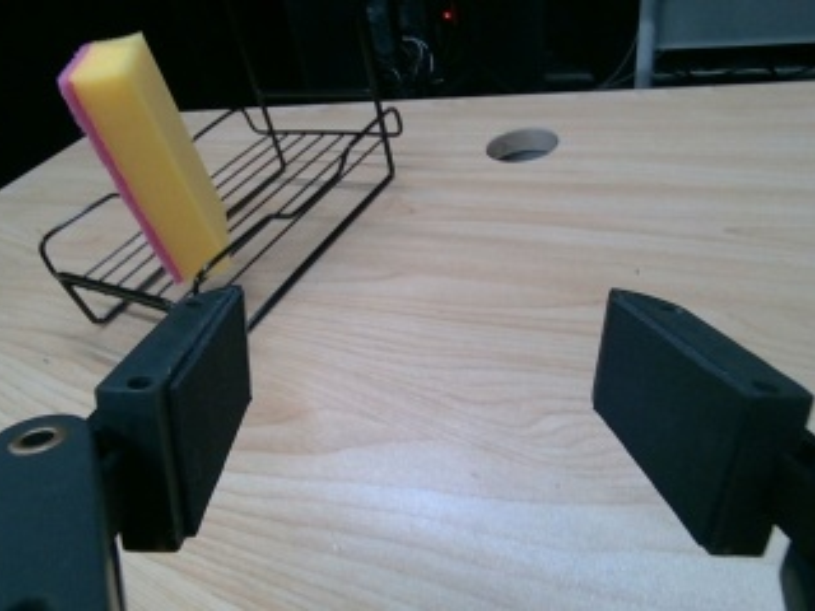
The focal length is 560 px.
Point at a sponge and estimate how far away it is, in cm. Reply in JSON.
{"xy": [110, 82], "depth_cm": 22.5}
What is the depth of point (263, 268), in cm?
35.0
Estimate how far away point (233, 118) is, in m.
0.59
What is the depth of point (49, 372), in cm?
32.4
